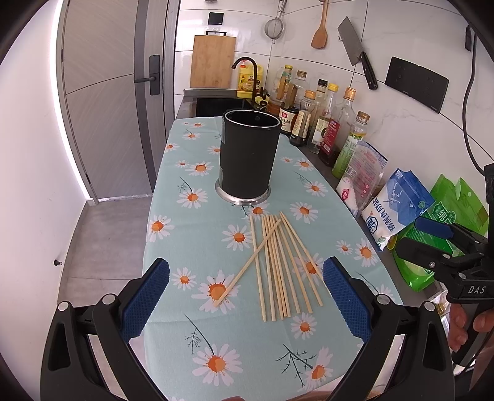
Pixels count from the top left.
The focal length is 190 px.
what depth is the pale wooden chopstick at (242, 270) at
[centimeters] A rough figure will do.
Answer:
Roughly 28 centimeters
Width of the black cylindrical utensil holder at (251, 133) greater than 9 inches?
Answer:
No
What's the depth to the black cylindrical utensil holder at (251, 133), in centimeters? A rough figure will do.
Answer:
Roughly 29 centimeters
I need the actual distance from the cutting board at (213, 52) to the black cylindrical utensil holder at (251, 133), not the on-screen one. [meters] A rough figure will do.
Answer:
Roughly 1.02 meters
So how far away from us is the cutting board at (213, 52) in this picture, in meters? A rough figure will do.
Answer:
Roughly 0.86 meters
